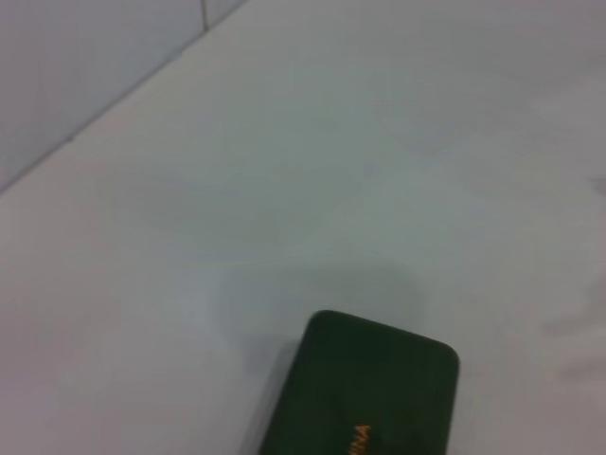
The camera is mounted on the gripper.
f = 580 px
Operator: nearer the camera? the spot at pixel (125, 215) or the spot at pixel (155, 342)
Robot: the spot at pixel (155, 342)
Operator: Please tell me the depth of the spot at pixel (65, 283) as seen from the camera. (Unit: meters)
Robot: 0.286 m
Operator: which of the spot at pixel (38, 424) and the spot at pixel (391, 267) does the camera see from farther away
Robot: the spot at pixel (391, 267)
